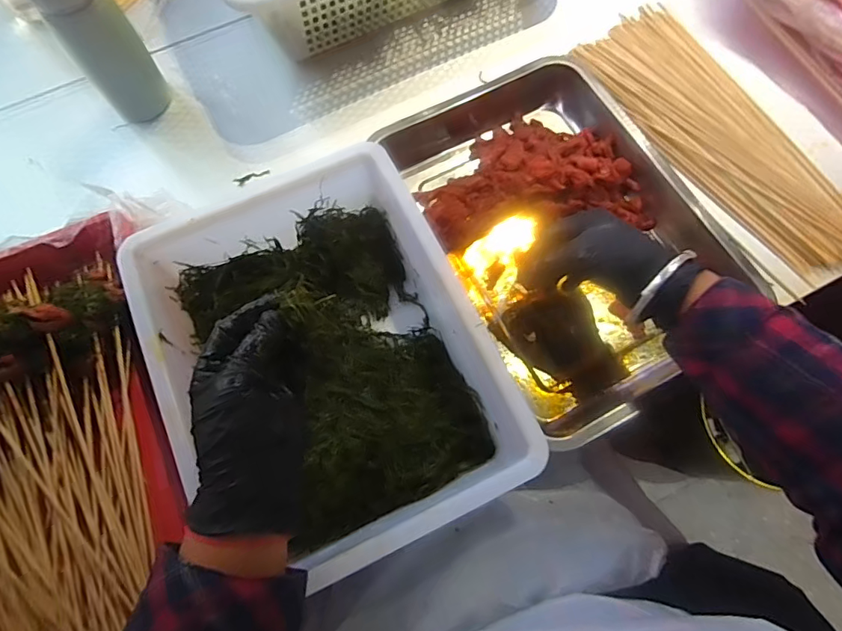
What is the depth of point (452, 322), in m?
0.372
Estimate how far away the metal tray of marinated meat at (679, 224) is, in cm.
49.1
